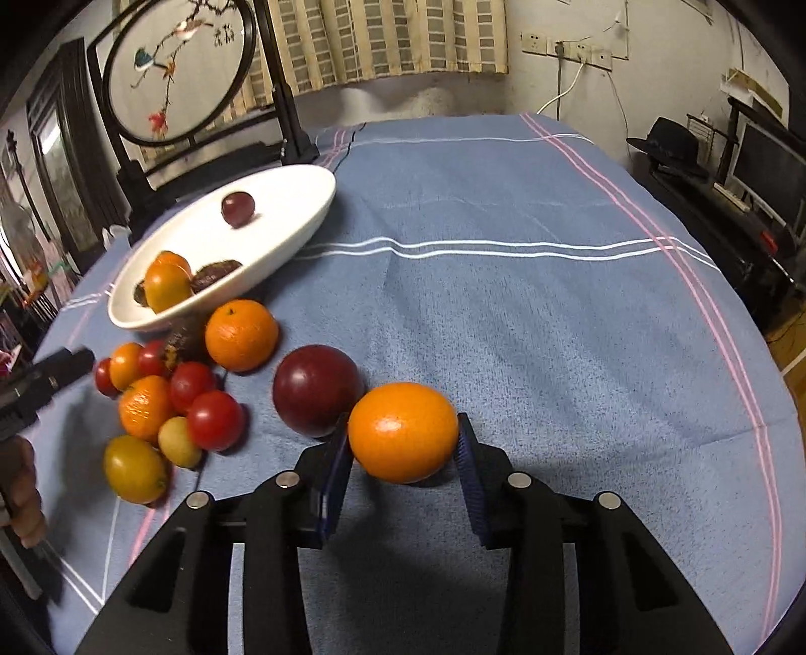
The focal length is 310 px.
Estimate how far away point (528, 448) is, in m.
0.119
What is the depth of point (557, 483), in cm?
10.6
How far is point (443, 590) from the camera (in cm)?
8.9
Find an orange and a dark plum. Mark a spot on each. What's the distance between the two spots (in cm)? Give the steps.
Orange: pixel (403, 431), depth ~ 9.5 cm
Dark plum: pixel (315, 388), depth ~ 11.4 cm
Gap in the image plane ~ 3.5 cm
Depth gap = 11.4 - 9.5 = 1.9 cm
Distance = sqrt(gap in the image plane**2 + depth gap**2) = sqrt(3.5**2 + 1.9**2) = 4.0 cm
